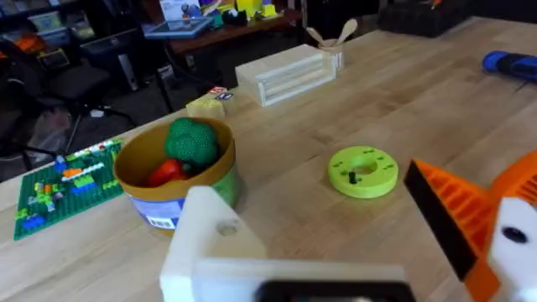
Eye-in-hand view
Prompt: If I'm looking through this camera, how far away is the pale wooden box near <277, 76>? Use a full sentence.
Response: The camera sees the pale wooden box near <277, 76> at a depth of 0.639m.

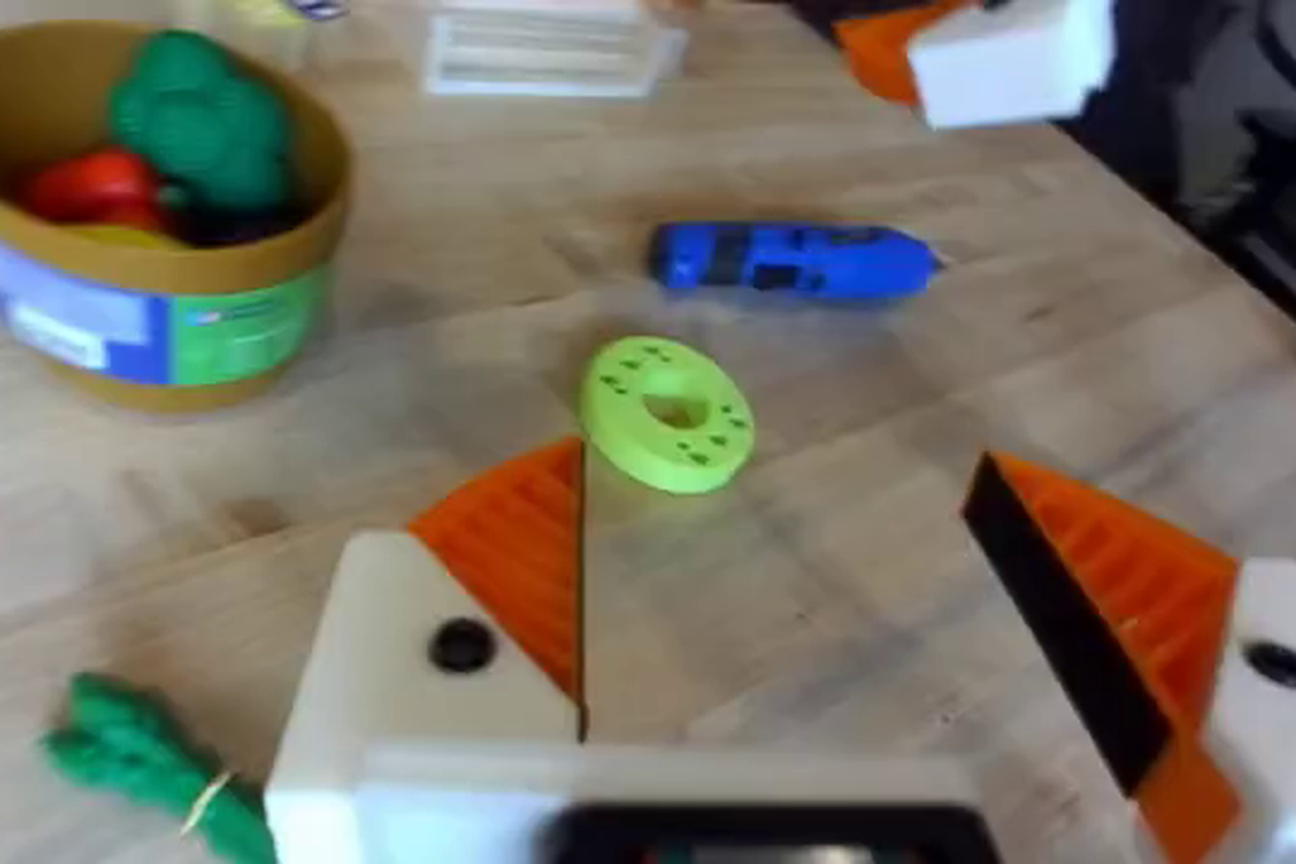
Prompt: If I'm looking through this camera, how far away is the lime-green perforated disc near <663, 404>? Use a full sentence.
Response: The camera sees the lime-green perforated disc near <663, 404> at a depth of 0.456m.

